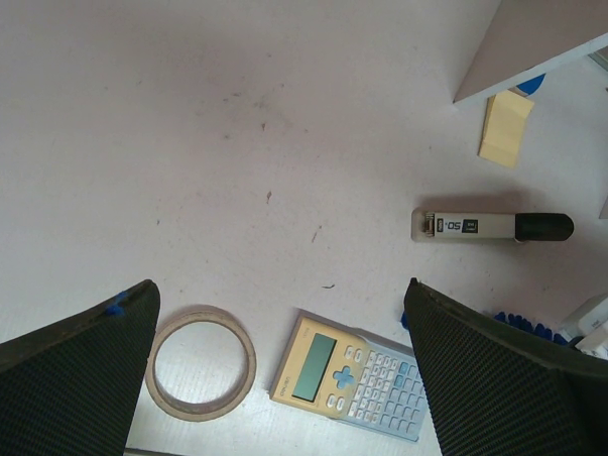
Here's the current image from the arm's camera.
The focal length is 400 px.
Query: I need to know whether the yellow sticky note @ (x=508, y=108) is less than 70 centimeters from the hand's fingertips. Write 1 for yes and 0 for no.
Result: 1
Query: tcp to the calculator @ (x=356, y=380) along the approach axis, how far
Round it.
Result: About 5 centimeters, forward only.
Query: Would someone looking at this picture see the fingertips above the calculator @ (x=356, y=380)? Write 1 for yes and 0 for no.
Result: 1.
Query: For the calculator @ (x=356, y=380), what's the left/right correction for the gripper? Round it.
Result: About 7 centimeters right, I think.
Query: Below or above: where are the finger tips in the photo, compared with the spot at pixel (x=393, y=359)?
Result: In the photo, the finger tips are above the spot at pixel (x=393, y=359).
